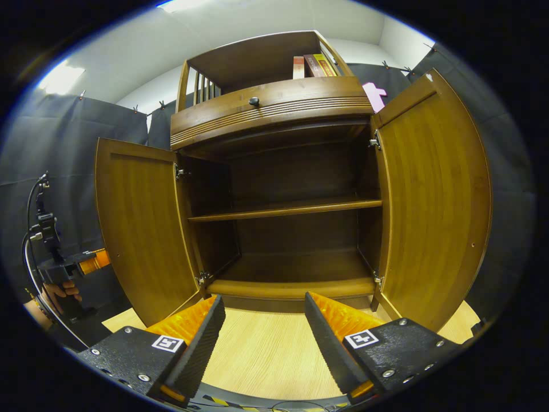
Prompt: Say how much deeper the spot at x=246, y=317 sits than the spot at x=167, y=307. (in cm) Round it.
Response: 14

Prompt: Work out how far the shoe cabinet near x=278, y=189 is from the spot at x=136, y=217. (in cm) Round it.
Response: 63

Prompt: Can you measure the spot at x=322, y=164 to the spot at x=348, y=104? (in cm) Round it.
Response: 44

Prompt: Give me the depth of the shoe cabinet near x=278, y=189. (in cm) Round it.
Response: 86

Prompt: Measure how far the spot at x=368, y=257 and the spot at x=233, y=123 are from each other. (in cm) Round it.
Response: 67

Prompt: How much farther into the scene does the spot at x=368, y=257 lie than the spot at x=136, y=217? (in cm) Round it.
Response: 24

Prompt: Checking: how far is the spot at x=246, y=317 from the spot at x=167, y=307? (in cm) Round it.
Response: 28

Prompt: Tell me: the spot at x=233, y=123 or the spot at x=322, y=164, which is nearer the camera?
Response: spot at x=233, y=123

